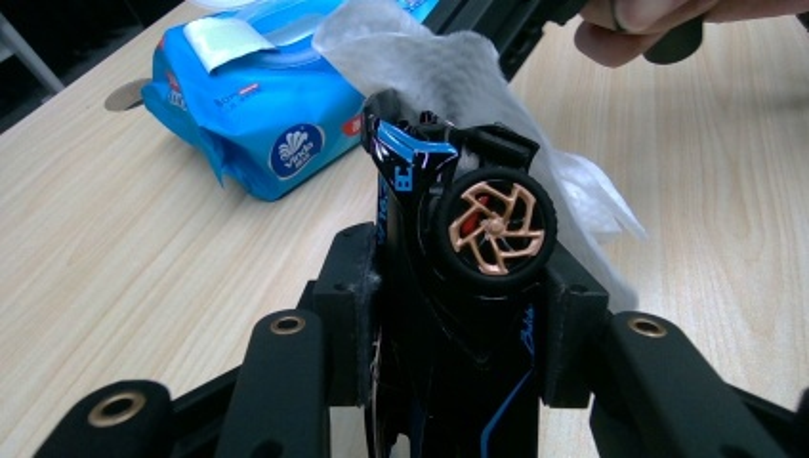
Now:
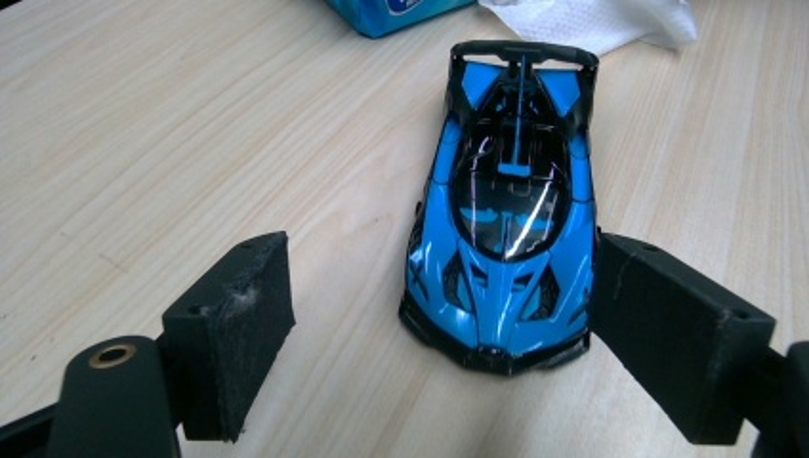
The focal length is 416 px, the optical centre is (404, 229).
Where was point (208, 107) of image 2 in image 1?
[99, 328]
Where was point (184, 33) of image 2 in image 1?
[70, 227]
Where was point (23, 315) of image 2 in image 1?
out of view
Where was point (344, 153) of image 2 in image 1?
hidden
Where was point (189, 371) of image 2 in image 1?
on the gripper
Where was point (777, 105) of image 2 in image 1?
[682, 215]
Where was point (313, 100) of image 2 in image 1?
[213, 297]
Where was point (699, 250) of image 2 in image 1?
hidden
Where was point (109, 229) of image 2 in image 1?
out of view
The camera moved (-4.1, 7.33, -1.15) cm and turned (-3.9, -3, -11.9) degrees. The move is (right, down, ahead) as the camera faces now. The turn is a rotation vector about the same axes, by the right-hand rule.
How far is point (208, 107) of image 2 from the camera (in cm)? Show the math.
Match in image 1: (99, 328)
Lens distortion: small
With the camera's turn undone = (99, 328) rotated by (3.9, 3, 11.9) degrees = (123, 236)
Disparity in y = 236 - 107 = 129 px
Pixels from centre = 236 - 229 = 7 px
Depth = (focal length * move down - pixels from centre * move ahead) / disparity = (416 * 7.33 - 7 * (-1.15)) / 129 = (3049.28 - (-8.05)) / 129 = 3057.33 / 129 = 23.7 cm
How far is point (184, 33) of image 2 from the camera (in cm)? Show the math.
Match in image 1: (70, 227)
Lens distortion: small
With the camera's turn undone = (70, 227) rotated by (3.9, 3, 11.9) degrees = (112, 135)
Disparity in y = 135 - 33 = 102 px
Pixels from centre = 135 - 229 = -94 px
Depth = (focal length * move down - pixels from centre * move ahead) / disparity = (416 * 7.33 - (-94) * (-1.15)) / 102 = (3049.28 - 108.1) / 102 = 2941.18 / 102 = 28.8 cm
